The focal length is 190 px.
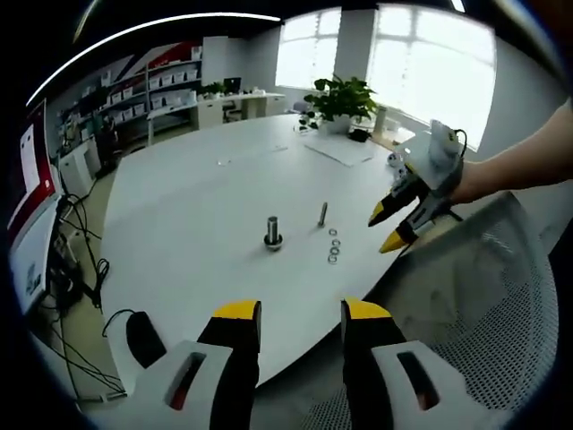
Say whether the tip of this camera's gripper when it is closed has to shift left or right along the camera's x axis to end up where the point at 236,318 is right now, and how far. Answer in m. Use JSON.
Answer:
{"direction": "left", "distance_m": 0.028}

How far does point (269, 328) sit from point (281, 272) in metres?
0.10

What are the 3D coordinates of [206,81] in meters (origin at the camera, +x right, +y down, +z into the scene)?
(-2.423, -3.601, 3.592)

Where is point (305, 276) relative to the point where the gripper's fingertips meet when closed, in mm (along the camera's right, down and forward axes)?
(16, 51, 195)

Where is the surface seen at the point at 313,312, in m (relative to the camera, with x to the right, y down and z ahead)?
(0.024, 0.146, 0.269)

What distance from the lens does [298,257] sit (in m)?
0.35

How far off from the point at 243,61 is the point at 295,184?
18.149 ft

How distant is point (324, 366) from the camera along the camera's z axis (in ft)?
0.68

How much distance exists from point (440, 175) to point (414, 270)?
222 millimetres

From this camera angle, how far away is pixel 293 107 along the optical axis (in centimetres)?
337.6

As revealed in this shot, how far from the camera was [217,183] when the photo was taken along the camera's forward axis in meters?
0.52

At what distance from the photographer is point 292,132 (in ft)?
3.14

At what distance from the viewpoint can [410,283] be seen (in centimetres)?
30.2

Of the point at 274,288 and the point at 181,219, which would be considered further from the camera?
the point at 181,219

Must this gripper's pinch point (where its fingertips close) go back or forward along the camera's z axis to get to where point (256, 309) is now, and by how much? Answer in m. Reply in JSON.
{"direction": "back", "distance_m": 0.032}

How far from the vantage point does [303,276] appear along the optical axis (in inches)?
12.54

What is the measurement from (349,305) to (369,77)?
3079mm

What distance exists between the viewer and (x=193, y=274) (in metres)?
0.29

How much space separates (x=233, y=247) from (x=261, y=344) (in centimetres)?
19.2

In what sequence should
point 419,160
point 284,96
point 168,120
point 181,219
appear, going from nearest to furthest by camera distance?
point 419,160
point 181,219
point 284,96
point 168,120

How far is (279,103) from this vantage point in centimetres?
297.9

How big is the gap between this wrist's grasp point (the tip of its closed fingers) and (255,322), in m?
0.05

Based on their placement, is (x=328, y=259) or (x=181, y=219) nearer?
(x=328, y=259)

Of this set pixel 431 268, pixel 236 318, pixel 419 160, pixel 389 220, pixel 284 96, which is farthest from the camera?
pixel 284 96

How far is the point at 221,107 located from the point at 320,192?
9.282 feet

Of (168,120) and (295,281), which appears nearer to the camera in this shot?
(295,281)

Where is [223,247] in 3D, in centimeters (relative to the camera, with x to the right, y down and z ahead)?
(-14.6, 5.8, 34.7)
